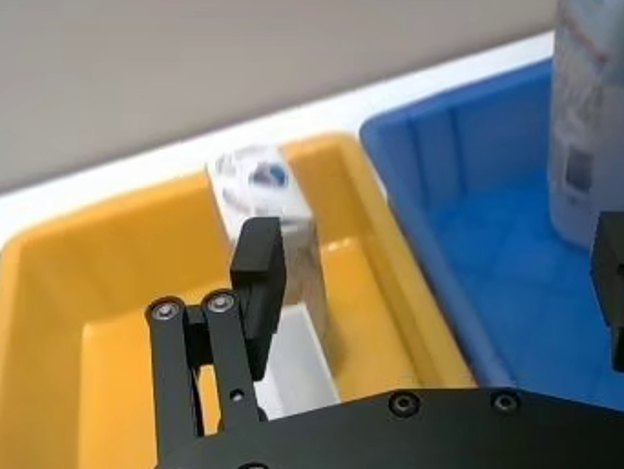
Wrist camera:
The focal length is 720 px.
Measured from the camera, the spot at (540, 31) is 52.2 centimeters away.
Measured in 3D, the distance from the spot at (84, 90) to the spot at (506, 150) is 27.7 centimeters.
Depth-wise, of the spot at (404, 2) and the spot at (376, 309), the nearer is the spot at (376, 309).
The image puts the spot at (37, 245) at a depth of 36.6 centimeters.
